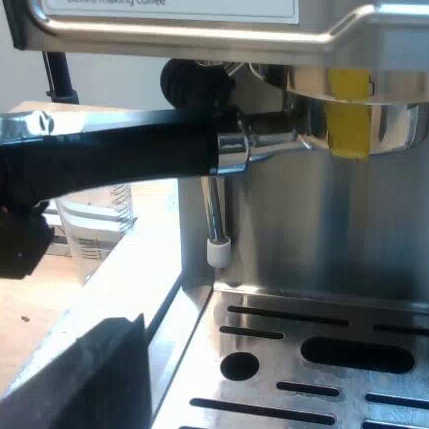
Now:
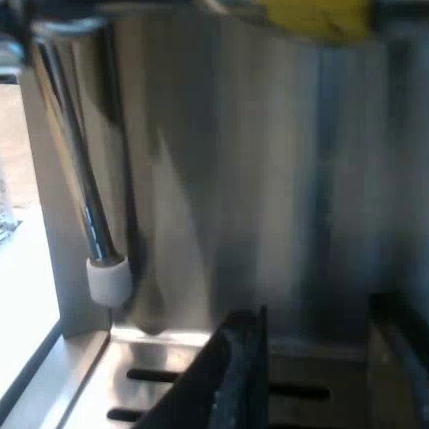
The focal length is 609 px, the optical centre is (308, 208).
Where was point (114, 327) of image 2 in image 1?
[215, 282]
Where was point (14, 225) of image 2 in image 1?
[133, 220]
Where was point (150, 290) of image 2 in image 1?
[240, 260]
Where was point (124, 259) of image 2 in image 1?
[228, 241]
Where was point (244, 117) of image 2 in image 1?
[305, 160]
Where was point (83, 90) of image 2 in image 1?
hidden
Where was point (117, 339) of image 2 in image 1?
[217, 290]
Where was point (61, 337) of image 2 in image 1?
[180, 289]
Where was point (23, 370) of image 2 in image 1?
[160, 308]
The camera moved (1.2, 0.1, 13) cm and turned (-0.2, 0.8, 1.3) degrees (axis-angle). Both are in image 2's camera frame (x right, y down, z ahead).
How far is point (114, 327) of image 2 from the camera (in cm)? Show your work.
In image 1: (215, 282)
Lens distortion: small
Corrected for the turn = (215, 282) rotated by (0.2, -0.8, -1.3) degrees = (208, 282)
Parallax in x = 208 − 114 = 94 px
Pixels from centre = 208 − 308 = -100 px
Depth = (focal length × move right − pixels from centre × move ahead) ÷ parallax = (609 × 1.2 − (-100) × 13) ÷ 94 = (730.8 − (-1300)) ÷ 94 = 2030.8 ÷ 94 = 21.6 cm
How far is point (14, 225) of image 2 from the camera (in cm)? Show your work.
In image 1: (133, 220)
Lens distortion: small
Corrected for the turn = (133, 220) rotated by (0.2, -0.8, -1.3) degrees = (124, 222)
Parallax in x = 124 − 14 = 110 px
Pixels from centre = 124 − 308 = -184 px
Depth = (focal length × move right − pixels from centre × move ahead) ÷ parallax = (609 × 1.2 − (-184) × 13) ÷ 110 = (730.8 − (-2392)) ÷ 110 = 3122.8 ÷ 110 = 28.4 cm
